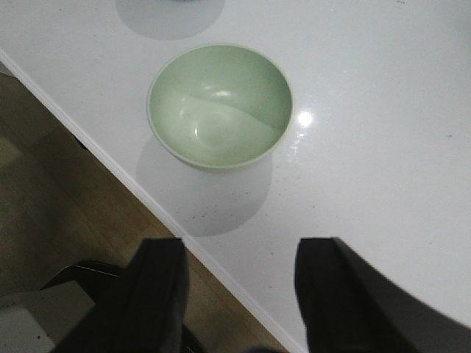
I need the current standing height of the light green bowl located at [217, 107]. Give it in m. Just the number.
0.061

